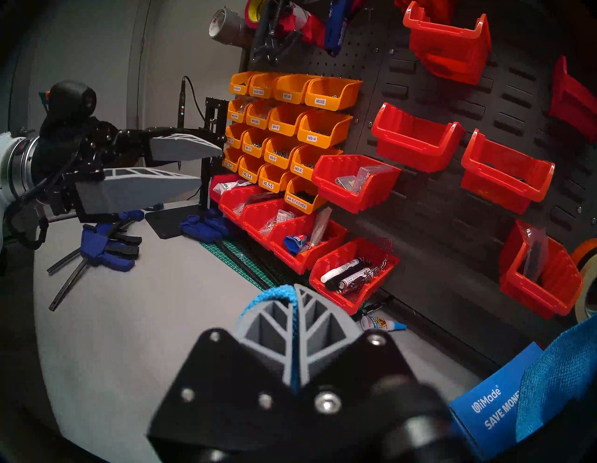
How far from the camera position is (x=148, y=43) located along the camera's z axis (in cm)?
148.7

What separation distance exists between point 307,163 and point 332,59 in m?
0.249

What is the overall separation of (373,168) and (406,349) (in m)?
0.383

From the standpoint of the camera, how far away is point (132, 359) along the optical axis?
311 mm

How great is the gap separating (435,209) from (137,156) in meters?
0.481

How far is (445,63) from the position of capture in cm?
26.5

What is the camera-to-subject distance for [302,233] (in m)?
0.526

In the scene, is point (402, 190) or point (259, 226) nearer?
point (402, 190)

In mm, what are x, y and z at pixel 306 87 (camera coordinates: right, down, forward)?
(26, -307, 466)

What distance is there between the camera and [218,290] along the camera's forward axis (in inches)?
19.20

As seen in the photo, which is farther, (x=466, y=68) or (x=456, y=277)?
(x=456, y=277)

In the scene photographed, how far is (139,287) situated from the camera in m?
0.438

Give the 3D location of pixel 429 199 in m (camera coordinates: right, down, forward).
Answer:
(0.261, -0.058, 0.419)

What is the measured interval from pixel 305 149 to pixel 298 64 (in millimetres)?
244

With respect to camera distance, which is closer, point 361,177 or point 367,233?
point 361,177

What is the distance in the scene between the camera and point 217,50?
96.3 cm

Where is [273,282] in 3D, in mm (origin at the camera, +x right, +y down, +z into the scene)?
(-50, 128, 543)

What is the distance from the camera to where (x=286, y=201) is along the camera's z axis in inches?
22.54

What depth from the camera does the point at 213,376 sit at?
52mm

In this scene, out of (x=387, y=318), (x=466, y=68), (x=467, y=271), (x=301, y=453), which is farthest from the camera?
(x=387, y=318)

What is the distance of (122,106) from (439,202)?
7.484ft

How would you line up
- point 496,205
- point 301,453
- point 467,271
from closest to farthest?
point 301,453 → point 496,205 → point 467,271

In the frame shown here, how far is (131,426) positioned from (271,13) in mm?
765
